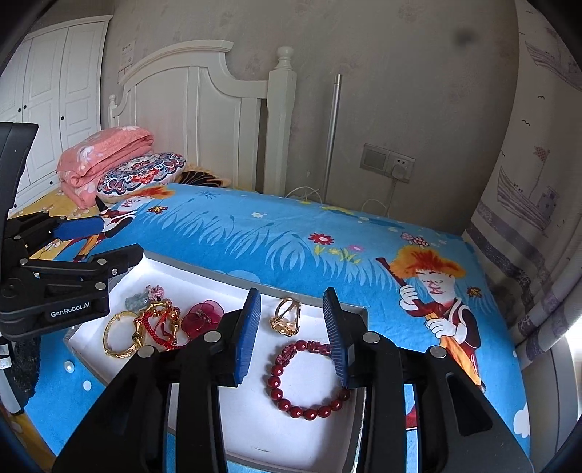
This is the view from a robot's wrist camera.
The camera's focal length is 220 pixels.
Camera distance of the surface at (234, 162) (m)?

around 0.849 m

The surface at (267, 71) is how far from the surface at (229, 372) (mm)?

around 881 mm

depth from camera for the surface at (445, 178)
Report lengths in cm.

around 58.6 cm

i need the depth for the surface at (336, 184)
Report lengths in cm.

around 76.6 cm

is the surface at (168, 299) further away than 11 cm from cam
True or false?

true

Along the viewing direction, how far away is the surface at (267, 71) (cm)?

around 64.6 cm

